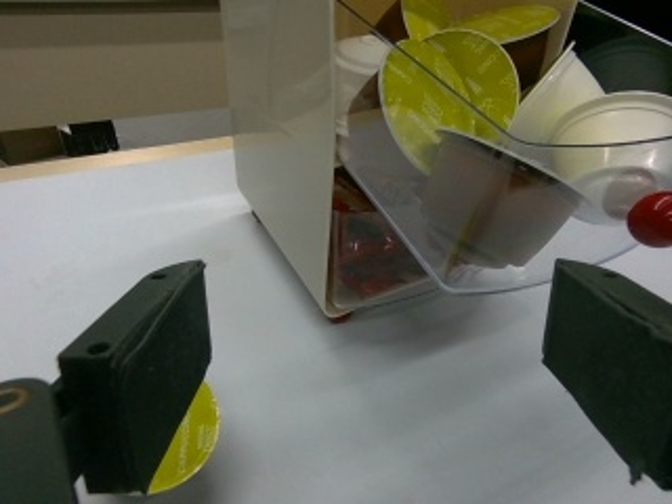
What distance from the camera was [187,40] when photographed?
1.486 m

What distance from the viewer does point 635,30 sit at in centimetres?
19.0

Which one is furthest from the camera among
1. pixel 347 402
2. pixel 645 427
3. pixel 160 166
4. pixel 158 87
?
pixel 158 87

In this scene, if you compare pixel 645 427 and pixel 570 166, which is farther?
pixel 570 166

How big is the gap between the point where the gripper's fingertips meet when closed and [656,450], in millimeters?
63

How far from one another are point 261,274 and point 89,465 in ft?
0.752

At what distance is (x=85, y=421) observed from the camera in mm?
66

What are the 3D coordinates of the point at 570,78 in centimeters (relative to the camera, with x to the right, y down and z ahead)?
(9.4, -6.9, 18.0)

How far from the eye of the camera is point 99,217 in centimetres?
35.1

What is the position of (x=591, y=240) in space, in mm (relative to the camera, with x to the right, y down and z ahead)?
(82, -4, 145)

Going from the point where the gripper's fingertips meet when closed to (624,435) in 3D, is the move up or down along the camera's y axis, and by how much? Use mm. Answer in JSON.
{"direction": "down", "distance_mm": 23}

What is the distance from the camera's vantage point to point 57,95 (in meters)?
1.428

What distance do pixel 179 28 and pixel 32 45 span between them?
41.9 centimetres

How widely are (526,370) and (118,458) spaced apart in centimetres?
21.5

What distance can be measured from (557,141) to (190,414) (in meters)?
0.177

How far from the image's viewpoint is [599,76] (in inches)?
7.64

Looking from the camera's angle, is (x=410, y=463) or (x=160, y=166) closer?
(x=410, y=463)

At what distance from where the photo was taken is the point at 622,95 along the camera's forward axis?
0.530ft

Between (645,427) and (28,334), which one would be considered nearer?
(645,427)

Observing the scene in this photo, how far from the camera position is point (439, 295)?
11.23 inches

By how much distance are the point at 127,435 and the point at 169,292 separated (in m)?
0.026

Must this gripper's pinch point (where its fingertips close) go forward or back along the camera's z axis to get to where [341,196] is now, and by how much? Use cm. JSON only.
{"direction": "forward", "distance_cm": 8.9}

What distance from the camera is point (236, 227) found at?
0.344 metres

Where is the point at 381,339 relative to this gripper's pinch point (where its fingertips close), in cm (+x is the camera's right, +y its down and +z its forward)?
(1.4, 4.1, 13.8)

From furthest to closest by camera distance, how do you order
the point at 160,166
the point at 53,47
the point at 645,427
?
1. the point at 53,47
2. the point at 160,166
3. the point at 645,427

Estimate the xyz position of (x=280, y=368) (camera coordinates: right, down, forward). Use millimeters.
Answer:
(-28, 59, 232)

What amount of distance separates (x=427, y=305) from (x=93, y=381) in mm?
230
